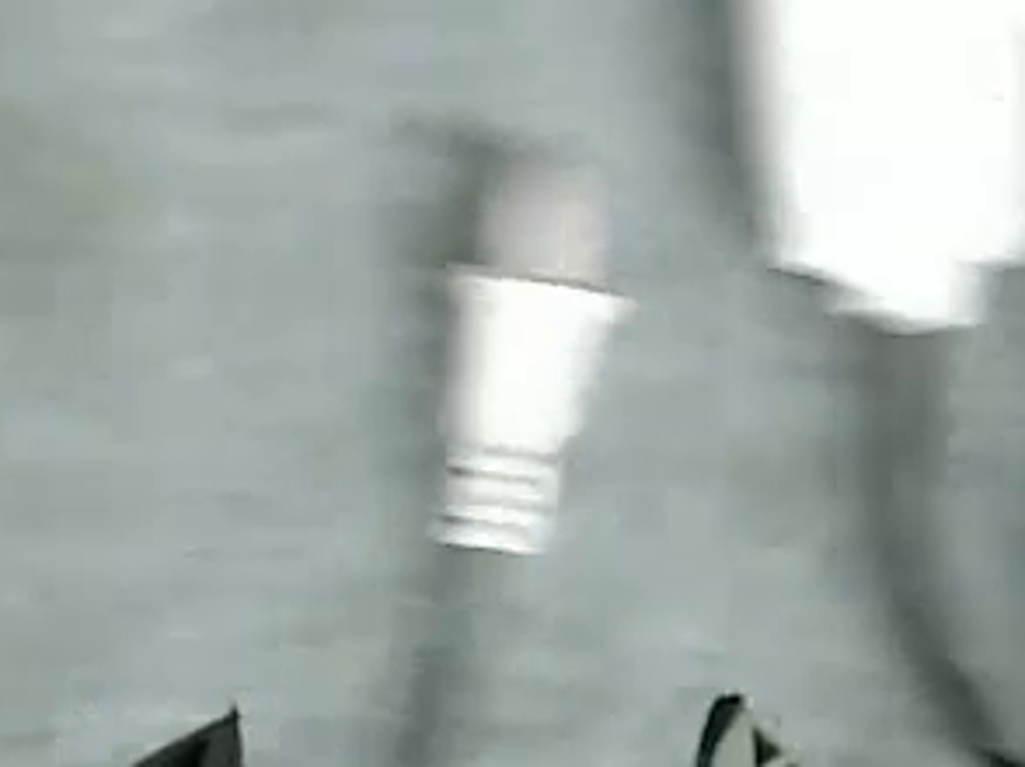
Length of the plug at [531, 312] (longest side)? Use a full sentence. The longest visible dimension of the plug at [531, 312] is 5.5 centimeters.
